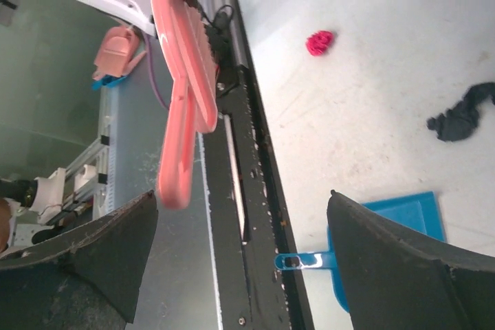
Range to the moulded plastic dustpan at column 411, row 210 (cm)?
Answer:
30.8
Suppose you drive the end effector forward by 22 centimeters. Would you still come up short of the black scrap at column 454, row 125?
Answer:
No.
What is the distance that the fingertips are from the dustpan handle at column 314, row 260 (cm)?
Answer:
24.3
